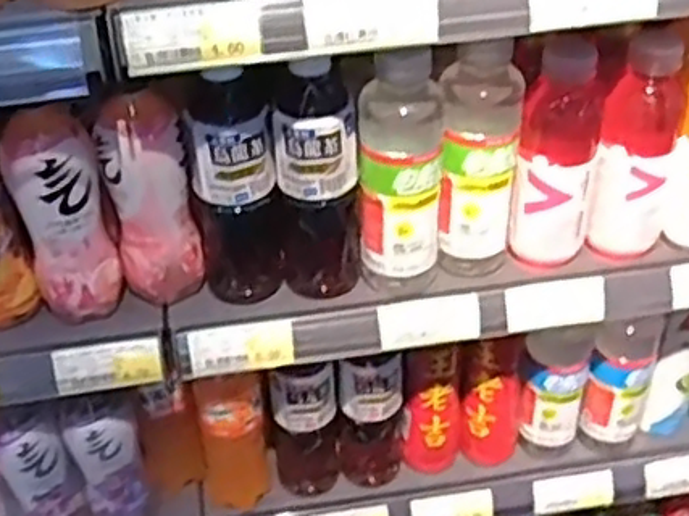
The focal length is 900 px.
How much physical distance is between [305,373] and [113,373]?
0.613ft

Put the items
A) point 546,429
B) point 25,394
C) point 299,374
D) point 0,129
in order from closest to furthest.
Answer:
point 0,129 → point 25,394 → point 299,374 → point 546,429

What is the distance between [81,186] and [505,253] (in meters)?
0.360

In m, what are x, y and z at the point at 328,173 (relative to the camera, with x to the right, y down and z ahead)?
(-0.012, -0.063, 0.672)

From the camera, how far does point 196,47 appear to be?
55.3cm

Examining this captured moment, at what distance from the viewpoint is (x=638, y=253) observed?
0.784 meters

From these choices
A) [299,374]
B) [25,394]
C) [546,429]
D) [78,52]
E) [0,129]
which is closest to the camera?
[78,52]

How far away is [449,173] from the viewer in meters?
0.709

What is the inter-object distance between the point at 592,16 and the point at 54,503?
646 millimetres

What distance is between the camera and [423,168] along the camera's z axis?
0.671 meters

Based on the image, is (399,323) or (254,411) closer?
(399,323)

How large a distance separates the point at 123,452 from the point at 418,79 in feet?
1.442

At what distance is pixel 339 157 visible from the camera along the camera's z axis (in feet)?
2.192

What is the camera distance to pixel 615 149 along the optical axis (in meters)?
0.717

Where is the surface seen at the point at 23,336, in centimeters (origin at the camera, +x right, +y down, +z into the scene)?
(-26.0, 6.3, 72.2)

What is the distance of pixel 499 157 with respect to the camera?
2.250 feet

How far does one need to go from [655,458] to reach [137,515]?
21.88 inches

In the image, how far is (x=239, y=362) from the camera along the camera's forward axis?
0.738 meters

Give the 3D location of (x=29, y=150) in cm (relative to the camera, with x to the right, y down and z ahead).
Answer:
(-22.5, -7.7, 63.8)

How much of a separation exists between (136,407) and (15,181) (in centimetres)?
28.5

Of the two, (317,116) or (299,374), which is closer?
(317,116)

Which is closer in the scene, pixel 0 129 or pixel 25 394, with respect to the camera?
pixel 0 129

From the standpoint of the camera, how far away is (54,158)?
631 millimetres
